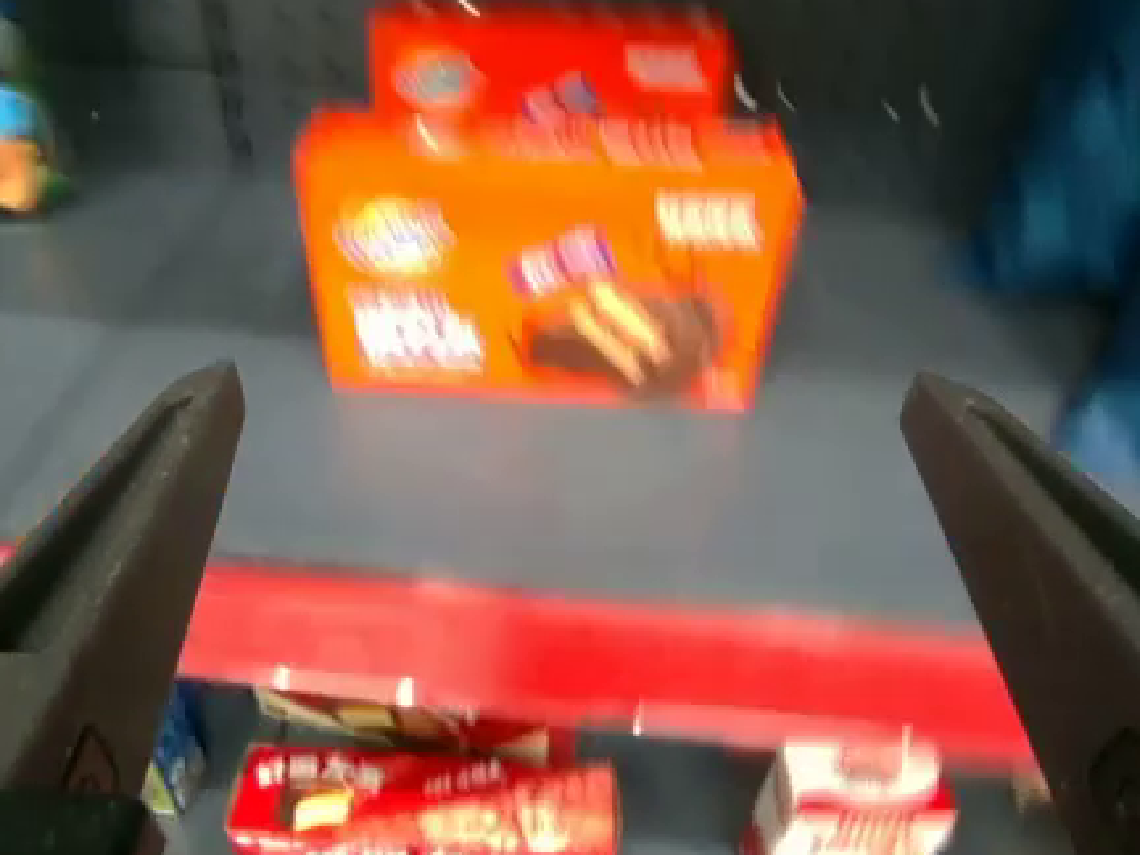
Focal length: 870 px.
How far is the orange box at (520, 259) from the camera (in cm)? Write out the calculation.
Actual span ≈ 17.8 cm
Edge pixels: (307, 255), (788, 265)
Span in the image = sqrt((788 - 307)^2 + (265 - 255)^2) = 481 px
Distance from the camera = focal length * actual span / span in the image = 870 * 17.8 / 481 = 32.2 cm
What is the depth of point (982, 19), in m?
0.459
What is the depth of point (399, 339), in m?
0.349
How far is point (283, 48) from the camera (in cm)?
49.8
